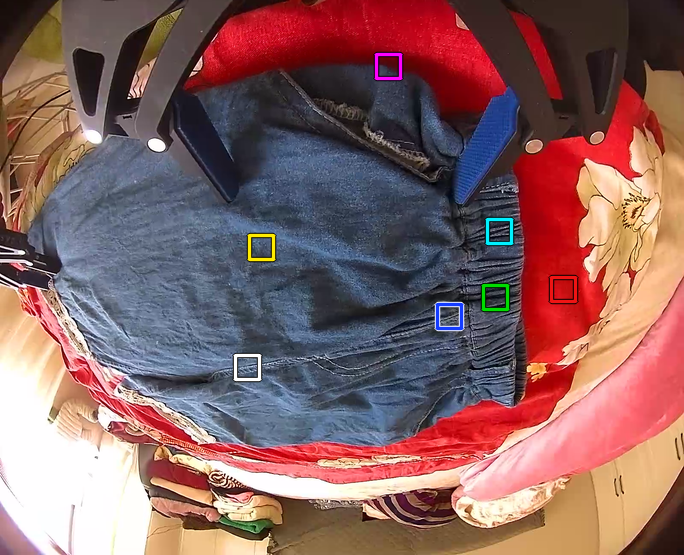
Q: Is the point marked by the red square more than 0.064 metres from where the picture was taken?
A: yes
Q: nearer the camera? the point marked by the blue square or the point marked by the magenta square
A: the point marked by the magenta square
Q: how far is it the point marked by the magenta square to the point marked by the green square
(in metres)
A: approx. 0.123 metres
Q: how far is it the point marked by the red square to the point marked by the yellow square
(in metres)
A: approx. 0.198 metres
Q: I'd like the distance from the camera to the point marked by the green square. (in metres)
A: approx. 0.123 metres
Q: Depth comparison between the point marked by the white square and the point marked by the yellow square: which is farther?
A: the point marked by the white square
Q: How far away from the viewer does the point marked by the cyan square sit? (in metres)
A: approx. 0.104 metres
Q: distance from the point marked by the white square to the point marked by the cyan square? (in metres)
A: approx. 0.180 metres
